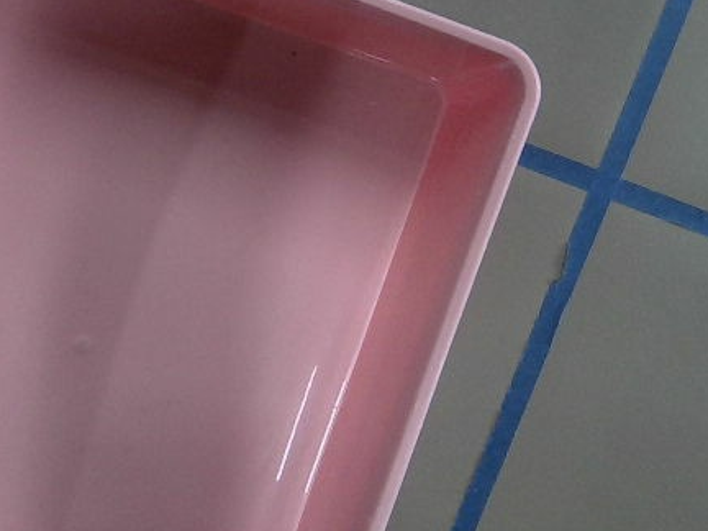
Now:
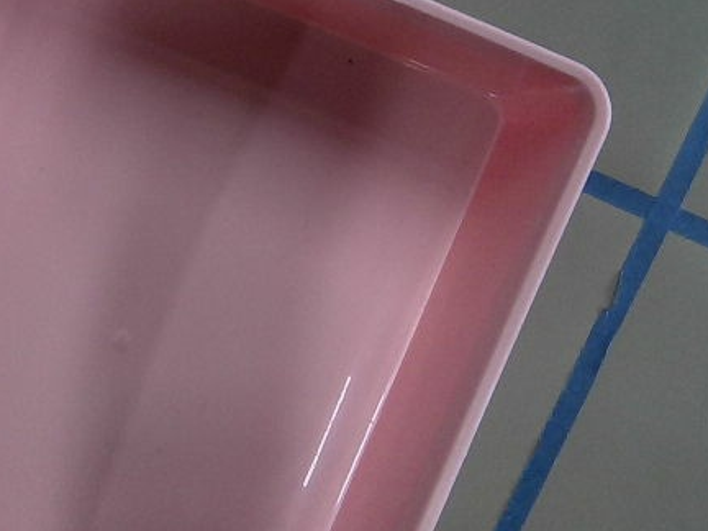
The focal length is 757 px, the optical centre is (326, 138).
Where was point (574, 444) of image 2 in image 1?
[533, 414]
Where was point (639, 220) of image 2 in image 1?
[583, 192]
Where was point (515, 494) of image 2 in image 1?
[479, 466]
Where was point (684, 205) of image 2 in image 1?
[624, 175]
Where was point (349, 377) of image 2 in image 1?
[312, 365]
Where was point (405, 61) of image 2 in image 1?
[348, 50]
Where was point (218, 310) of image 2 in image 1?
[178, 308]
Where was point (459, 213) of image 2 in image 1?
[409, 197]
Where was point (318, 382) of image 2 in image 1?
[281, 372]
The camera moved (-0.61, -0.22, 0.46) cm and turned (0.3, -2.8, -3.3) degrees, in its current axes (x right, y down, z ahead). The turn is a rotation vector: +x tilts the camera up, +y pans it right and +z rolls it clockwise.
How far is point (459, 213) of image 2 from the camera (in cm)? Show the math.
Same point in image 1: (409, 197)
Lens distortion: small
Without the rotation = (409, 197) rotated by (-0.3, 2.8, 3.3) degrees = (443, 207)
Parallax in x = 443 - 459 = -16 px
Pixels from centre = 443 - 326 = 117 px
Depth = (focal length · move right - pixels from centre · move ahead) / parallax = (757 · (-0.61) - 117 · 0.46) / (-16) = (-461.77 - 53.82) / (-16) = -515.59 / (-16) = 32.2 cm
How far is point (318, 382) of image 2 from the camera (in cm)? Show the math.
Same point in image 1: (281, 372)
Lens distortion: small
Without the rotation = (281, 372) rotated by (-0.3, 2.8, 3.3) degrees = (304, 374)
Parallax in x = 304 - 318 = -14 px
Pixels from centre = 304 - 326 = -22 px
Depth = (focal length · move right - pixels from centre · move ahead) / parallax = (757 · (-0.61) - (-22) · 0.46) / (-14) = (-461.77 - (-10.12)) / (-14) = -451.65 / (-14) = 32.3 cm
